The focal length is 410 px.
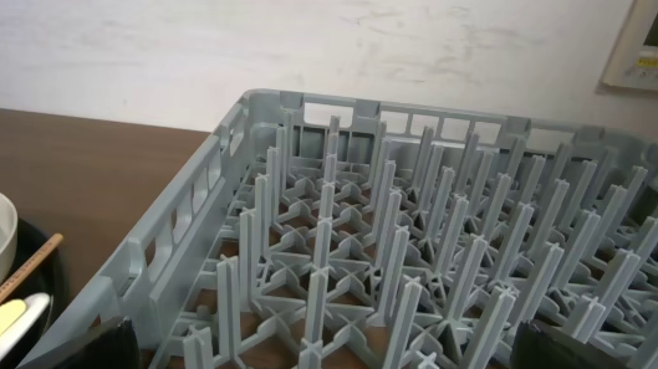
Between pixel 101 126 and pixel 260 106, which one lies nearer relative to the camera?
pixel 260 106

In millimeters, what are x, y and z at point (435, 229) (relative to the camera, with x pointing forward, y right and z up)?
(404, 107, -45)

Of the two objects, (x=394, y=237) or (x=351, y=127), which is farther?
(x=351, y=127)

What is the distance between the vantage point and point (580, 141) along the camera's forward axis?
51.8 cm

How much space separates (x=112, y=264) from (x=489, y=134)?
1.547 feet

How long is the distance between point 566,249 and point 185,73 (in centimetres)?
53.7

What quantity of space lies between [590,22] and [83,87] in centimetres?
73.7

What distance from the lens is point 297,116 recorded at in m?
0.508

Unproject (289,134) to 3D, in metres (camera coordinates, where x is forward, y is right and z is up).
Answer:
(0.508, -0.050, 0.062)

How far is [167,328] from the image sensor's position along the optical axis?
27.1cm

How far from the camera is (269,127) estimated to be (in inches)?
20.00

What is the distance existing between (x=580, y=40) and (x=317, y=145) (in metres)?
0.391

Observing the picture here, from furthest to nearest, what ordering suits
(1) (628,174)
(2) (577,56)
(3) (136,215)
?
(2) (577,56) > (1) (628,174) > (3) (136,215)

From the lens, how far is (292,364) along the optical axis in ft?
0.890

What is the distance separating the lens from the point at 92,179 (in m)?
0.479

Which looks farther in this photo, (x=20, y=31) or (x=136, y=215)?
(x=20, y=31)

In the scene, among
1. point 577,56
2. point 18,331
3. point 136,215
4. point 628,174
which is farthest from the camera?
point 577,56

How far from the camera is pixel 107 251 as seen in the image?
36.7cm

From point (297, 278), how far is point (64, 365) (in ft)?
0.878

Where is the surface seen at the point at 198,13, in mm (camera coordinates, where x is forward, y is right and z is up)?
(560, -181, 238)

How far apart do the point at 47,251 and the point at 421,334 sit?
296mm

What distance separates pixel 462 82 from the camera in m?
0.589

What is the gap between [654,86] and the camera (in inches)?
22.85
